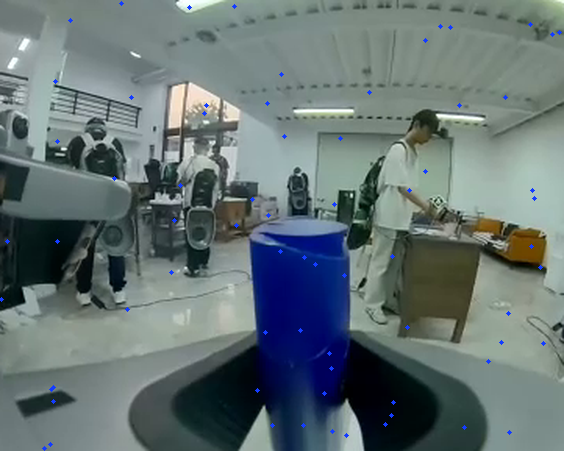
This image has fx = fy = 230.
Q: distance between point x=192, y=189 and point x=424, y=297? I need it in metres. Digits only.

2.58

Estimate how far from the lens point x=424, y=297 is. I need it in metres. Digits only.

1.41

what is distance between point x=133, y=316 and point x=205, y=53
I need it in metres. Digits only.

3.35

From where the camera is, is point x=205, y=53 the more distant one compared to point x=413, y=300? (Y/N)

Y

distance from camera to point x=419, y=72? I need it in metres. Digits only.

2.80

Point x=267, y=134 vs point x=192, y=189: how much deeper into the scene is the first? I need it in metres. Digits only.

2.79

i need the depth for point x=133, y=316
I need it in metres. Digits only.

1.71

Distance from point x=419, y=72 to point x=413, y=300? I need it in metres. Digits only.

3.35

